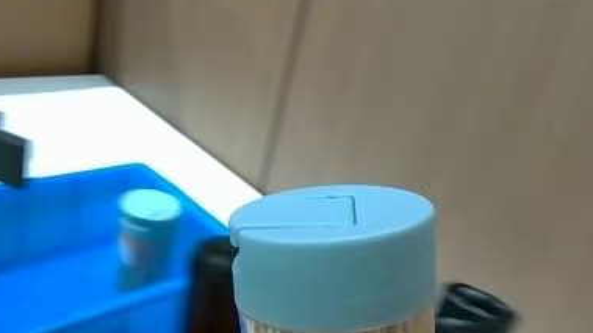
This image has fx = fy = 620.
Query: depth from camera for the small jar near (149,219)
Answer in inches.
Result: The depth is 19.1 inches.
